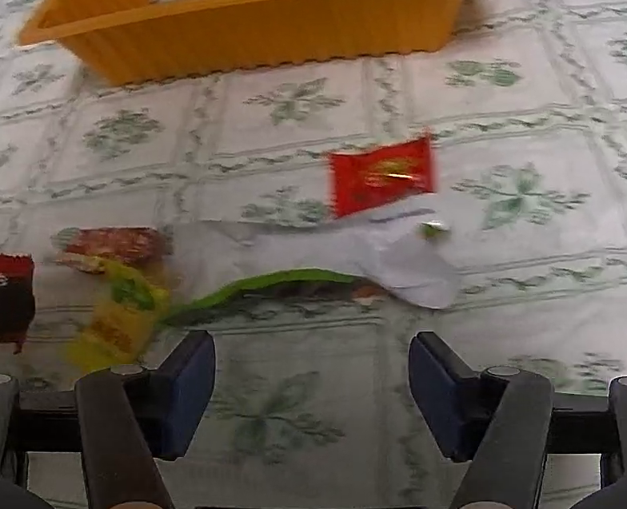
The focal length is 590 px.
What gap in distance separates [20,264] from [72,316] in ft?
0.12

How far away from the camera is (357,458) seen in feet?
0.60

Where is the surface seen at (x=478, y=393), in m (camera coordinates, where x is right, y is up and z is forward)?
(0.029, -0.025, 0.101)

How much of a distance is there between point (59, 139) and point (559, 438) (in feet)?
1.10

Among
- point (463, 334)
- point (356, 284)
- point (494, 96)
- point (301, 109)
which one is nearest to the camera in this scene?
point (463, 334)

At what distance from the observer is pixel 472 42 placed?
12.08 inches

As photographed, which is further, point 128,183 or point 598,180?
point 128,183

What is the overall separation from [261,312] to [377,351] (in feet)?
0.16

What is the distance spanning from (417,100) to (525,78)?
58mm

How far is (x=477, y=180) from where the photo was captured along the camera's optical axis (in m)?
0.24

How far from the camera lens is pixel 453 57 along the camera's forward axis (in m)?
0.30

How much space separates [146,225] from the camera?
27.4cm

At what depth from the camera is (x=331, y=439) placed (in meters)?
0.19

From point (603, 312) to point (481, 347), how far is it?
0.05 m

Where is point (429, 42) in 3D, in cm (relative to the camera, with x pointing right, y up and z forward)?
(6.3, 11.3, 30.4)

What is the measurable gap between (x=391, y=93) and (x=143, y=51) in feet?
0.48

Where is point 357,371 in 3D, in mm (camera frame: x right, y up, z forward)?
(15, -40, 204)

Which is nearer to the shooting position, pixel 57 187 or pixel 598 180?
pixel 598 180

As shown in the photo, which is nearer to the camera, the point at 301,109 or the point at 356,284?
the point at 356,284

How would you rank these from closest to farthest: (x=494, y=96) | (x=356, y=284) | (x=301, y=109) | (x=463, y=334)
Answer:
1. (x=463, y=334)
2. (x=356, y=284)
3. (x=494, y=96)
4. (x=301, y=109)

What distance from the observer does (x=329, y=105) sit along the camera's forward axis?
0.986ft

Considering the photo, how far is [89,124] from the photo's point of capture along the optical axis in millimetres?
341

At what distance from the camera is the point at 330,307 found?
223 millimetres
